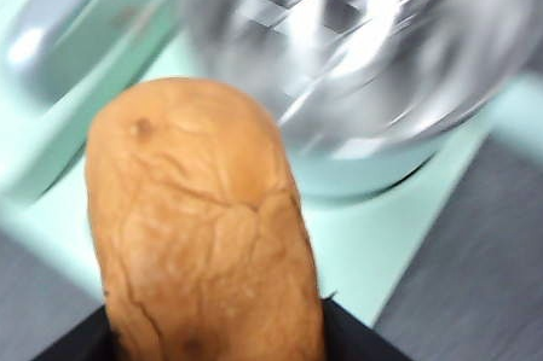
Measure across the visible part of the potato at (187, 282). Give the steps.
Real size ~ 4.3 cm
Edge pixels: (104, 298), (313, 260)
Size in the image = sqrt((313 - 104)**2 + (298 - 260)**2) = 212 px
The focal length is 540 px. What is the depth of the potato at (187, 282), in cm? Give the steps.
Depth = focal length * real size / size in the image = 540 * 4.3 / 212 = 11.0 cm
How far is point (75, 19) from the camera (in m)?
0.253
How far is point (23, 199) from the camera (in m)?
0.292
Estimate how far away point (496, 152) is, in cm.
35.6
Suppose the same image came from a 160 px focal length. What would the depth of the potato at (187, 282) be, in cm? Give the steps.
Depth = focal length * real size / size in the image = 160 * 4.3 / 212 = 3.2 cm
